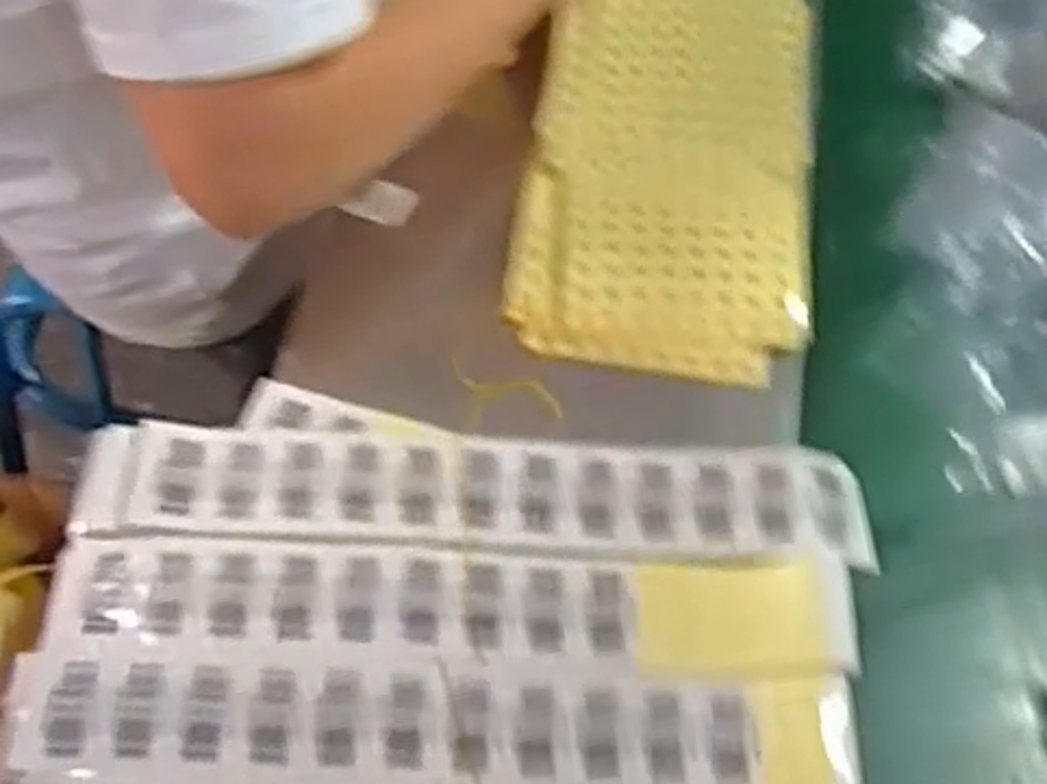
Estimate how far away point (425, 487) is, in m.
0.544
